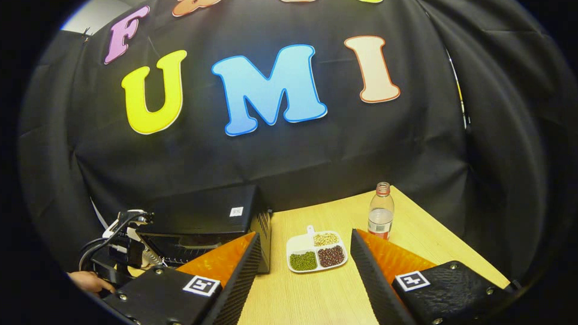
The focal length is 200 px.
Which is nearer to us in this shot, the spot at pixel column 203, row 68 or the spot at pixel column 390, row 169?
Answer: the spot at pixel column 203, row 68
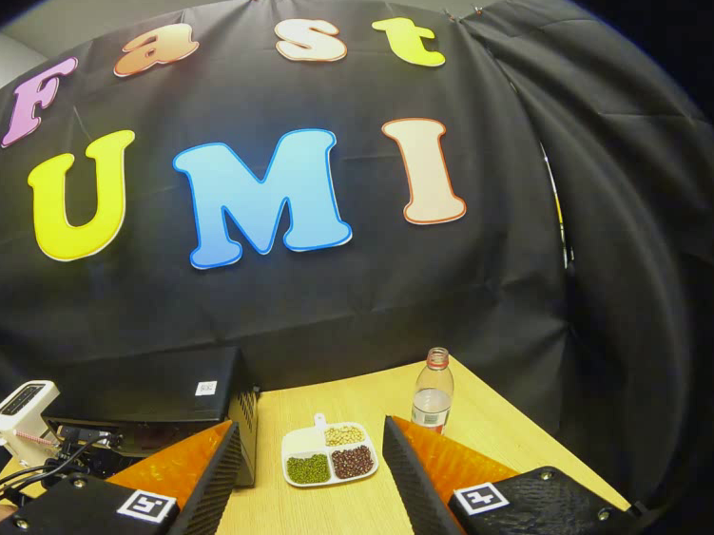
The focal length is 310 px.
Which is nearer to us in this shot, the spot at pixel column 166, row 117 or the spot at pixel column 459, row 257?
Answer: the spot at pixel column 166, row 117
